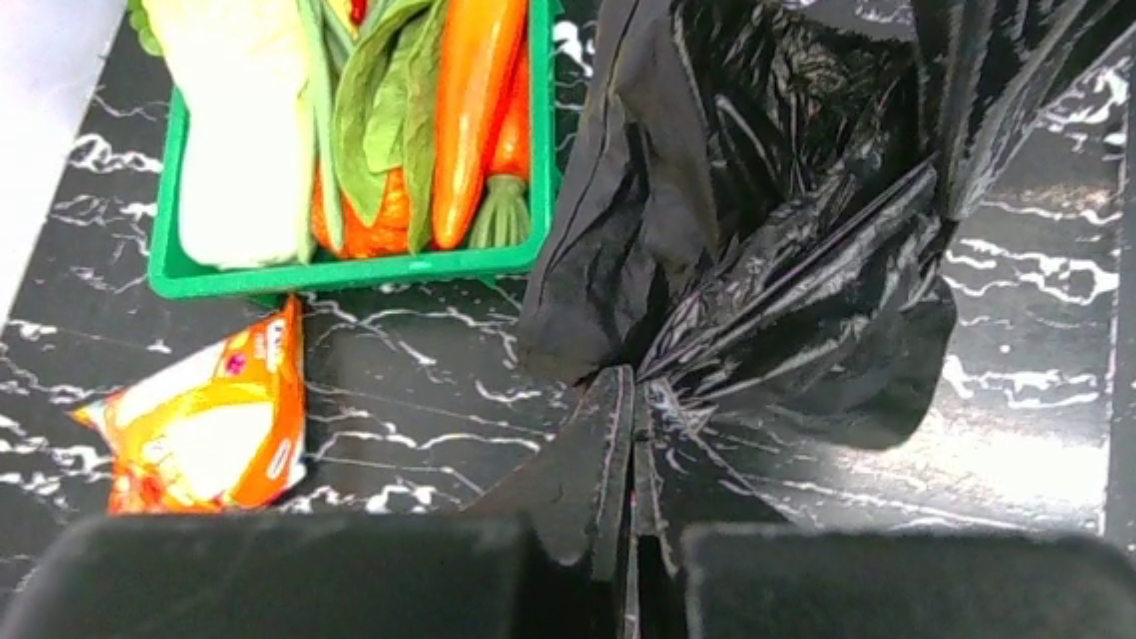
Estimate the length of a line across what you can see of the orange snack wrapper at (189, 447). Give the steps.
Physical size ≈ 12.5 cm
Endpoints: (112, 488), (305, 386)
Apparent size = √((305 − 112)² + (488 − 386)²) = 218 px
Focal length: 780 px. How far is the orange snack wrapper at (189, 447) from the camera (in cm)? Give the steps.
Depth = focal length × physical size ÷ apparent size = 780 × 12.5 ÷ 218 = 44.7 cm
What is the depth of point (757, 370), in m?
0.152
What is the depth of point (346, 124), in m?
0.419
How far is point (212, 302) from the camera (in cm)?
51.5
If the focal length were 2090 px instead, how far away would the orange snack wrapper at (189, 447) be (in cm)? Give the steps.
Depth = focal length × physical size ÷ apparent size = 2090 × 12.5 ÷ 218 = 119.8 cm
